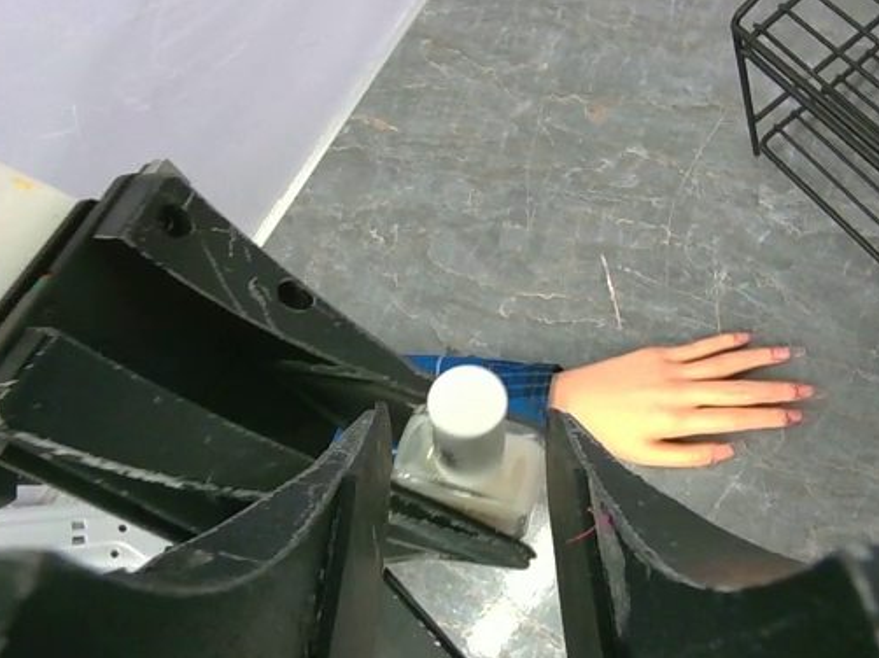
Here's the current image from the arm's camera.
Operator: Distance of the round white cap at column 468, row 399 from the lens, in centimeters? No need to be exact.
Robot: About 13 centimeters
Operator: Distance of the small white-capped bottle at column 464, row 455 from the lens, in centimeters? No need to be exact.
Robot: About 14 centimeters
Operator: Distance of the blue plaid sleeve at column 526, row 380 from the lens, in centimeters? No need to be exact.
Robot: About 54 centimeters
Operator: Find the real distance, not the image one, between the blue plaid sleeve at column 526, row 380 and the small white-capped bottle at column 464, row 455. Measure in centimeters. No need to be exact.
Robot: About 40 centimeters
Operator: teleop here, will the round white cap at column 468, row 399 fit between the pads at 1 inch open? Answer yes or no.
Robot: Yes
